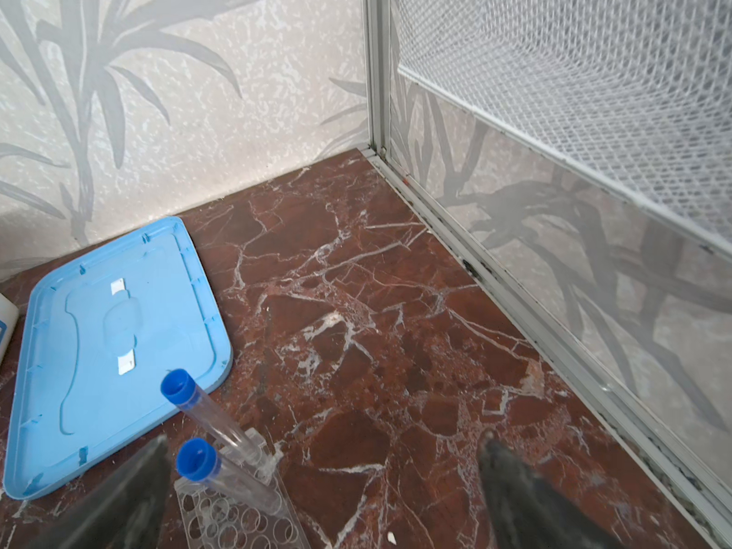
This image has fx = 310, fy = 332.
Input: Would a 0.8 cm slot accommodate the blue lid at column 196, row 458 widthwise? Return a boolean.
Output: false
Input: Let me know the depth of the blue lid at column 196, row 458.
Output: 14.7 cm
